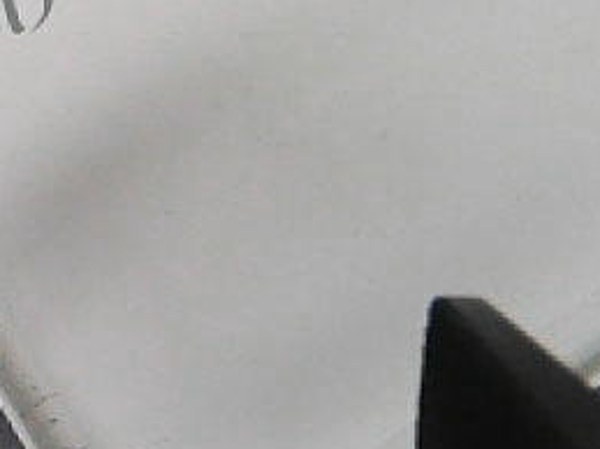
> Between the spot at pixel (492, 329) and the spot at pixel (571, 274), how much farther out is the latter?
The offset in depth of the spot at pixel (571, 274) relative to the spot at pixel (492, 329) is 0.226 m.
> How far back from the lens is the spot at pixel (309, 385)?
By my estimate, the spot at pixel (309, 385) is 0.334 m from the camera.
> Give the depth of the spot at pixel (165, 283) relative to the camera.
Measured from the camera, the spot at pixel (165, 283) is 0.340 m away.
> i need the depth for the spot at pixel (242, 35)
The scene depth at the spot at pixel (242, 35) is 0.352 m.
